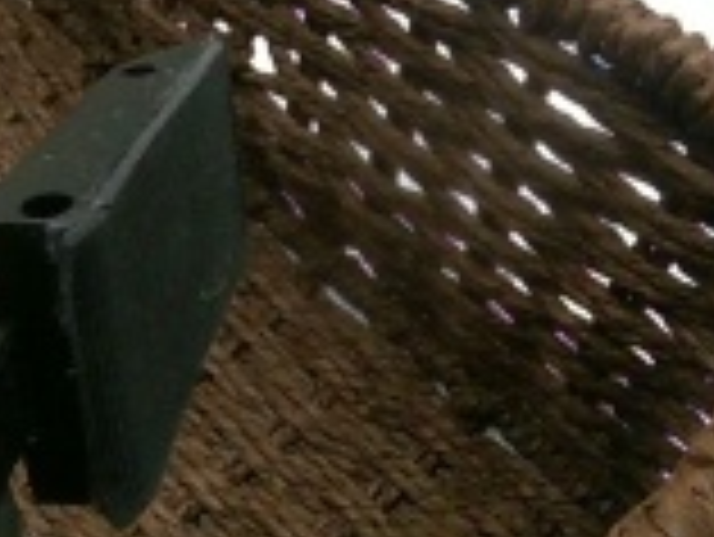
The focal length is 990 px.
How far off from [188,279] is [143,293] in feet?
0.038

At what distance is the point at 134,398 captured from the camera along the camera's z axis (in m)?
0.086

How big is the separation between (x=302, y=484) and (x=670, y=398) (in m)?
0.086

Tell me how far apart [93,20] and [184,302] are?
0.675ft

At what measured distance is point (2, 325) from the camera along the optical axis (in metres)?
0.081

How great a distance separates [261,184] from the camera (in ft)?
0.832

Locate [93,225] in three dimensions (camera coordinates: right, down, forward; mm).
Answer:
(-20, -3, 79)

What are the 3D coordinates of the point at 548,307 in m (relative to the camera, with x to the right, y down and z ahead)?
(0.035, 0.007, 0.178)

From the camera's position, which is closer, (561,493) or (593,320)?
(593,320)

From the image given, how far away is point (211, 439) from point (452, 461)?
5.3 cm

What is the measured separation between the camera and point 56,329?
80 mm

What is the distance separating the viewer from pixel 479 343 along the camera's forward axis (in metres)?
0.208

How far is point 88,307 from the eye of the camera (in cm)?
8.0

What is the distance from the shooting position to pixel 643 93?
0.133 m

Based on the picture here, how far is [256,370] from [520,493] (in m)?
0.066

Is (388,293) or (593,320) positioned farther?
(388,293)

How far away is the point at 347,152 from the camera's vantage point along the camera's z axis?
202 millimetres

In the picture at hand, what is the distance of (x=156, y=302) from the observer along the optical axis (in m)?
0.092

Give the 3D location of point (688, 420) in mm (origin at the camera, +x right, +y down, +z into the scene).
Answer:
(56, 26, 163)

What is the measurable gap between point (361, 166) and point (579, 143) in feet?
0.198
